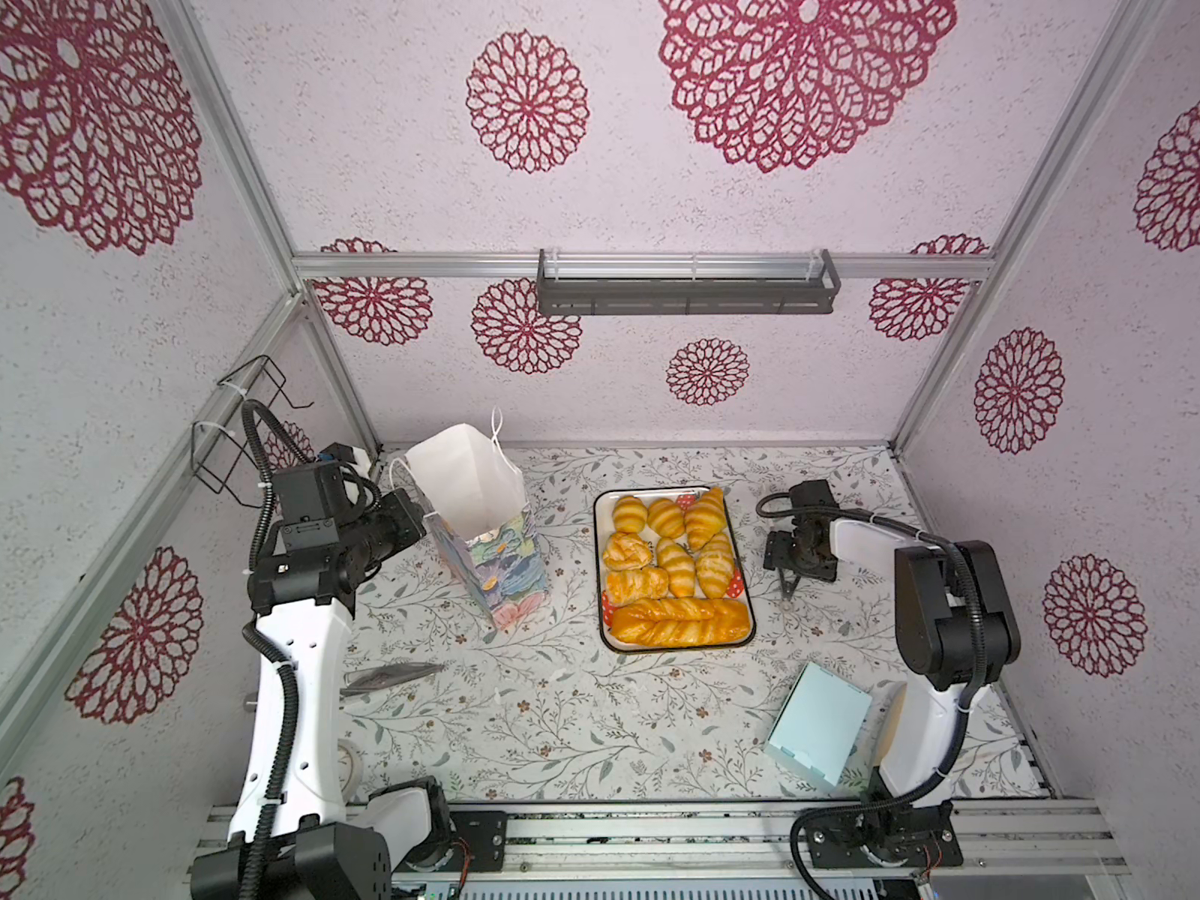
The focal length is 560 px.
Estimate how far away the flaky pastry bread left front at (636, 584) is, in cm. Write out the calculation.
True size ≈ 11.6 cm
Edge pixels: (603, 589), (670, 578)
Size in pixels = sqrt((670 - 603)^2 + (589 - 578)^2) = 68 px
Depth = focal length * true size / size in pixels = 560 * 11.6 / 68 = 95.5 cm
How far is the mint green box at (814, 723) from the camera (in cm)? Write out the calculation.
True size ≈ 16.0 cm
Edge pixels: (791, 770), (836, 676)
Size in pixels = sqrt((836 - 791)^2 + (770 - 676)^2) = 104 px
Depth = focal length * true size / size in pixels = 560 * 16.0 / 104 = 86.2 cm
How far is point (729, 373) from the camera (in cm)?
115.6
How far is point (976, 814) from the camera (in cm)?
79.2
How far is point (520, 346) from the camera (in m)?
1.094
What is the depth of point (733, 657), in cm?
93.3
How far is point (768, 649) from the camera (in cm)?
93.7
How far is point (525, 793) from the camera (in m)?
0.801
